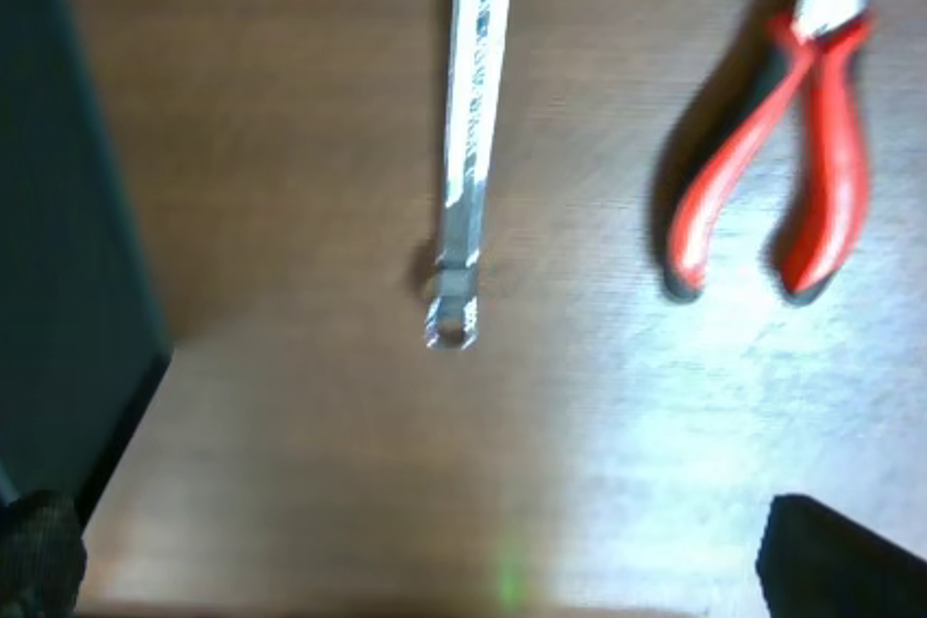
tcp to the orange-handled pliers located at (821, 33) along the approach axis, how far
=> 3.9 in
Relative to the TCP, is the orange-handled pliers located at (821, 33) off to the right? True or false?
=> True
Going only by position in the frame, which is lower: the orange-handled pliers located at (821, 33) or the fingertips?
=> The fingertips
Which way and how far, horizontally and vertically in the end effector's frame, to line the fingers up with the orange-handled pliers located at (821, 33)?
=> Right 3.6 in and up 2.1 in
